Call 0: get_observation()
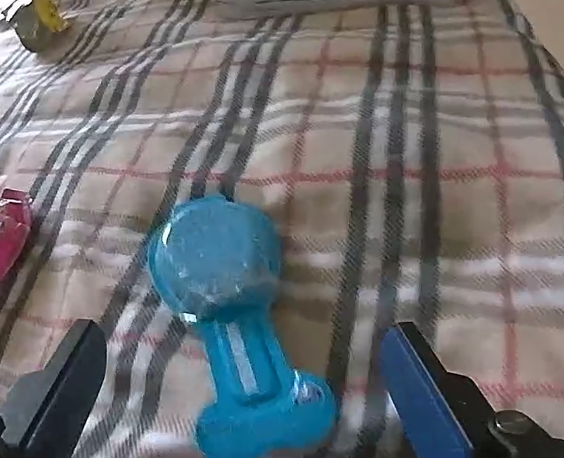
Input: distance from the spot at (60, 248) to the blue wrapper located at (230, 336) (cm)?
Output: 9.7
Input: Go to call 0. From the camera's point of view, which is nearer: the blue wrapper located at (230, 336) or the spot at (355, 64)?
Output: blue wrapper located at (230, 336)
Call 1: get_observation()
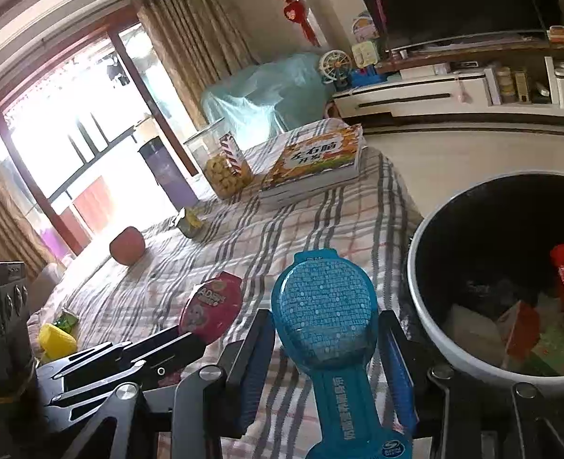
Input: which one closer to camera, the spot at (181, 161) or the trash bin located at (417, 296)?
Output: trash bin located at (417, 296)
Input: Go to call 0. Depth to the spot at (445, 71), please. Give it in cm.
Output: 20.7
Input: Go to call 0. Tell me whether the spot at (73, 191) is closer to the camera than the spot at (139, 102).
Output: Yes.
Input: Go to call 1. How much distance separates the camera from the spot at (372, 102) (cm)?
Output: 177.3
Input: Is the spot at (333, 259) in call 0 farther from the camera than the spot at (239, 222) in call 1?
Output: No.
